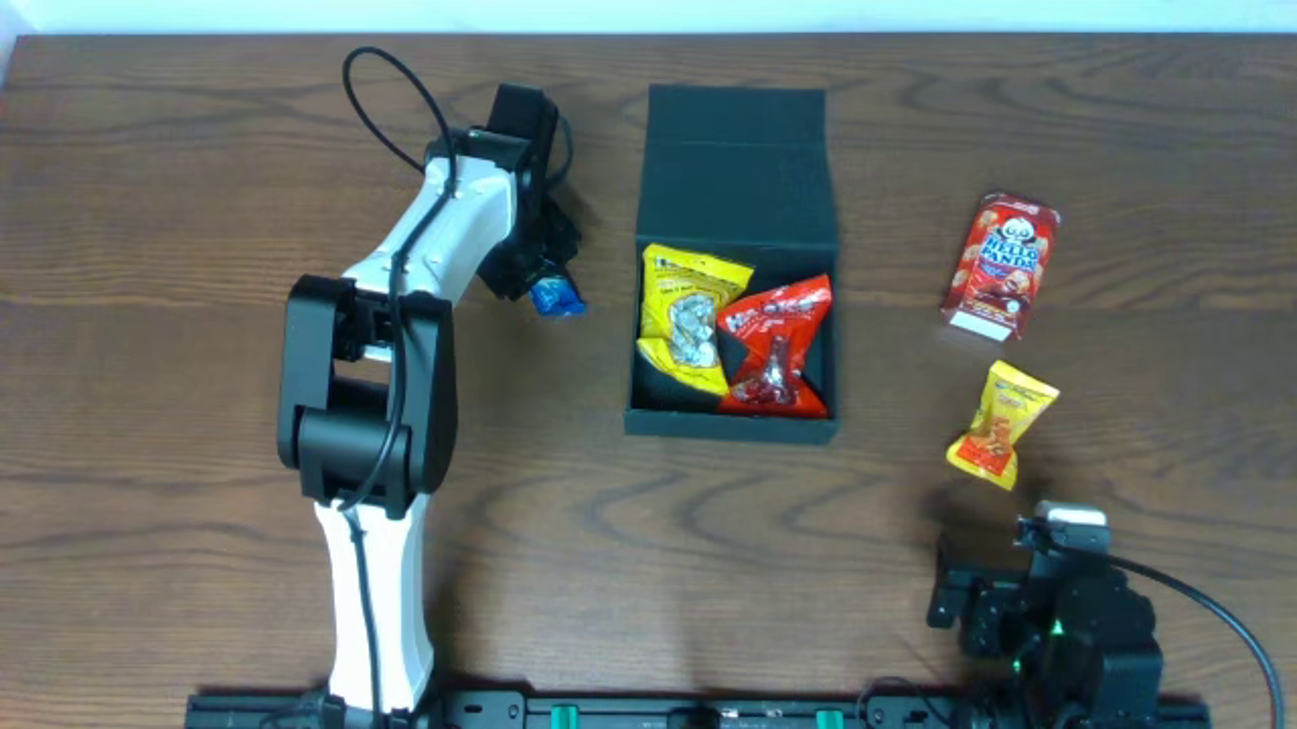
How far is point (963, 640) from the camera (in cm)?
70.0
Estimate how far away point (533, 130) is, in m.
0.787
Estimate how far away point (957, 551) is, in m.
0.722
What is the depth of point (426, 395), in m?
0.537
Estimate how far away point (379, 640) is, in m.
0.637
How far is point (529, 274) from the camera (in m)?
0.875
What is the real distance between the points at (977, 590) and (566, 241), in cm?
47.1
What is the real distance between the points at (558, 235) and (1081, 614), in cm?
54.6
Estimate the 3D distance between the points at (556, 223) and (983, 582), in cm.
49.1
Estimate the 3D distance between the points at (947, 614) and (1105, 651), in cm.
18.7
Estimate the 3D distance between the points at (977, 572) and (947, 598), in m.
0.033
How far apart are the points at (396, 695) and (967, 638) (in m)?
0.425
